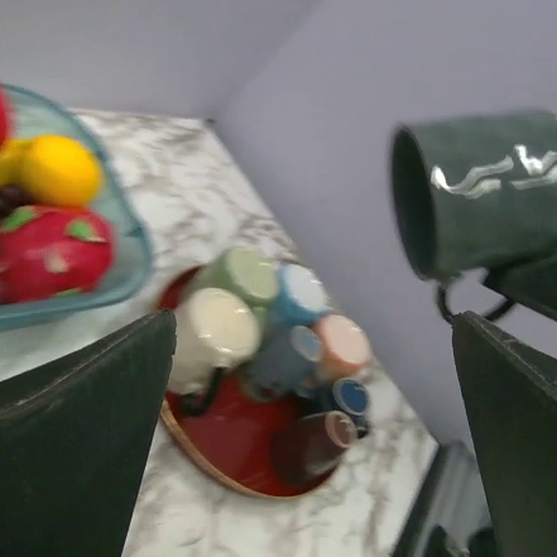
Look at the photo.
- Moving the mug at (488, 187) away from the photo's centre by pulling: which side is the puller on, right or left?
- Right
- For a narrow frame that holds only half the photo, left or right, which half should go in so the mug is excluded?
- Left
